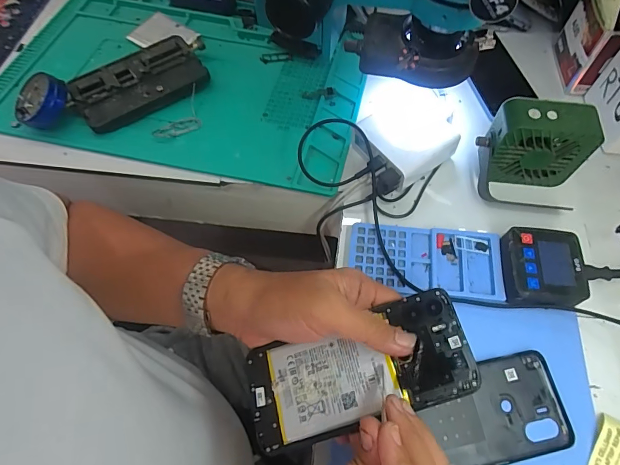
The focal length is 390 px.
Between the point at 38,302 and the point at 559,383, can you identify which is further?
the point at 559,383

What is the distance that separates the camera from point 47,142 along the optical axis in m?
0.474

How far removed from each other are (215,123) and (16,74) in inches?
10.62

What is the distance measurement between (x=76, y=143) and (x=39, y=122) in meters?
0.048

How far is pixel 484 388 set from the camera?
32.4cm

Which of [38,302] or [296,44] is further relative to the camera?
[296,44]

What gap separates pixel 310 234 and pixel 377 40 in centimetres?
26.0

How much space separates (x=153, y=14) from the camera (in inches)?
21.43

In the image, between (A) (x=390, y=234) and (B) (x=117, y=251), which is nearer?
(B) (x=117, y=251)

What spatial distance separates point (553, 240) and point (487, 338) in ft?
0.377

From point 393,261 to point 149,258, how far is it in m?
0.217

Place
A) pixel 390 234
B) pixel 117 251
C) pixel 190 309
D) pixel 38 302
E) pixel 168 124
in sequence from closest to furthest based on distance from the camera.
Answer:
pixel 38 302, pixel 190 309, pixel 117 251, pixel 390 234, pixel 168 124

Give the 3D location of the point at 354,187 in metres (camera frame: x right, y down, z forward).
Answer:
(0.050, -0.049, 0.411)

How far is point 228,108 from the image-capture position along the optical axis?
0.482m

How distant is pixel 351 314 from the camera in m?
0.251

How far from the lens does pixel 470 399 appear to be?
1.058 ft

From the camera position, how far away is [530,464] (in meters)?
0.296

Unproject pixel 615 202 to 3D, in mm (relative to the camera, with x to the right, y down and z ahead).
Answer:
(349, -34, 403)

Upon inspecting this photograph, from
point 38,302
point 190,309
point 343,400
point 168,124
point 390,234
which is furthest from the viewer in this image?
point 168,124

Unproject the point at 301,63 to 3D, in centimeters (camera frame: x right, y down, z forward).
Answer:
(-0.9, -22.6, 50.9)

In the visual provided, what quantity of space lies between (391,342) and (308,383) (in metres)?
0.072

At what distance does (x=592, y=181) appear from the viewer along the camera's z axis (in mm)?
415

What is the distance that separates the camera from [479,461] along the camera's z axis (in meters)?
0.300
